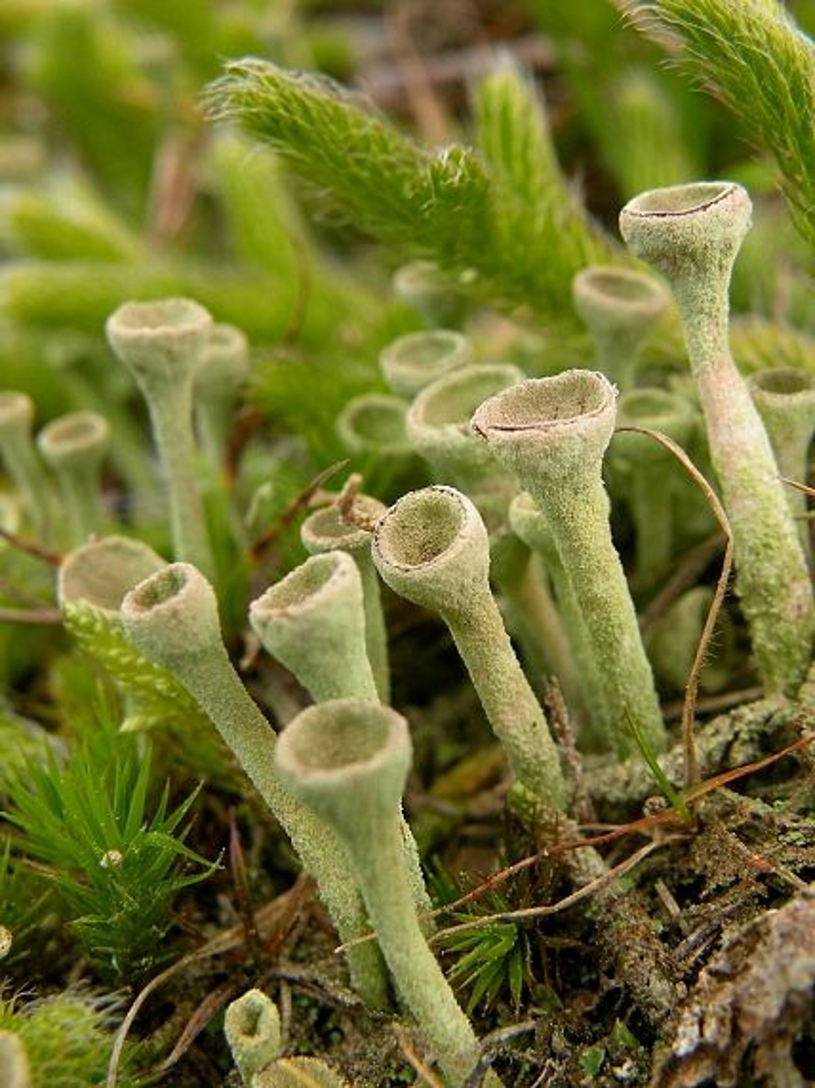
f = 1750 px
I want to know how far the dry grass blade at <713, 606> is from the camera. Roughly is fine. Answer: 9cm
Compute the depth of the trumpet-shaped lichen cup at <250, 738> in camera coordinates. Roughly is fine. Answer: 8cm
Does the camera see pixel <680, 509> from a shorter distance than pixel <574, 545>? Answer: No
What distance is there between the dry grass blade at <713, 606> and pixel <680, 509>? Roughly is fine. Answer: 2cm
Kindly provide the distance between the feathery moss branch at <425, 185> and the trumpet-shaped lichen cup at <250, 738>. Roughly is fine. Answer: 4cm
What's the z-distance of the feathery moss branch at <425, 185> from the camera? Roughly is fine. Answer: 10cm
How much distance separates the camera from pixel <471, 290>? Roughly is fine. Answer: 11cm
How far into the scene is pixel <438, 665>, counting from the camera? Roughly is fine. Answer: 11cm
